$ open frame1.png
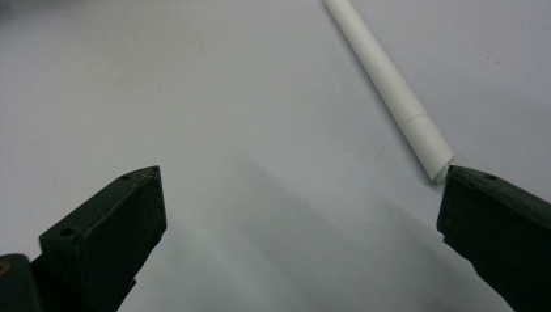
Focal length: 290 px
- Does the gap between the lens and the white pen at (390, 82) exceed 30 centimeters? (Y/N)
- N
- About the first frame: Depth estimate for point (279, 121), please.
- 15.1 centimeters
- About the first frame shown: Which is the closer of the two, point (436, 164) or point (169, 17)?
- point (436, 164)
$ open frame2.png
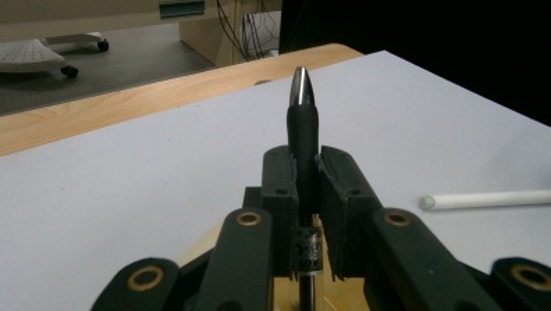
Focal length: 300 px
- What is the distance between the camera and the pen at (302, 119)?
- 9.7 centimeters
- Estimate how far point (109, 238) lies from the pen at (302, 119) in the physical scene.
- 17.3 centimeters
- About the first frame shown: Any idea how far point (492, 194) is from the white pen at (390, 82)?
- 8.3 centimeters
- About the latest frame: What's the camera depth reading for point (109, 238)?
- 20.1 centimeters
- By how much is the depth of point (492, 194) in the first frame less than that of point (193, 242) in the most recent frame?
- 13.8 centimeters
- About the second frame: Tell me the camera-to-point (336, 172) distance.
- 8.9 centimeters
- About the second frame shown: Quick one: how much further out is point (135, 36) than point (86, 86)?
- 50.8 centimeters
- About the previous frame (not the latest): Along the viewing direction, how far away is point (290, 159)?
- 13.9 centimeters
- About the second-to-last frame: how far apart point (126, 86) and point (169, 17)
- 6.7 centimeters
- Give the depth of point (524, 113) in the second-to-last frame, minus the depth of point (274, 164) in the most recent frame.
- 3.8 centimeters
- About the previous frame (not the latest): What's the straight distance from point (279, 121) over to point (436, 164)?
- 7.6 centimeters
